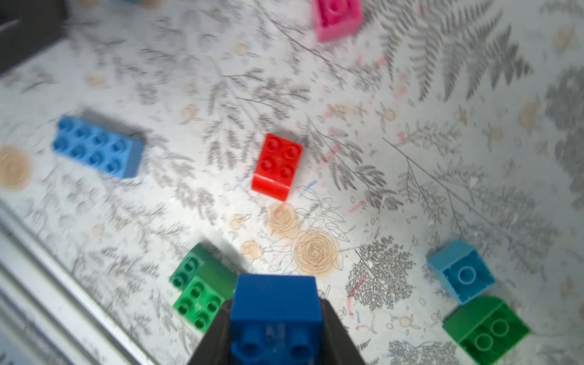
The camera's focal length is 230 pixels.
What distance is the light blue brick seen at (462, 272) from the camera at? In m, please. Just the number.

0.194

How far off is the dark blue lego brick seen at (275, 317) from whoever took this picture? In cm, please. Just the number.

8.1

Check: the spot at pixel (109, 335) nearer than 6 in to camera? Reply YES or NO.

NO

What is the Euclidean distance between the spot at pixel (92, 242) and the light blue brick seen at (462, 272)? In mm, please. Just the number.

320

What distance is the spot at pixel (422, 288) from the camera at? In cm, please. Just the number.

21.7

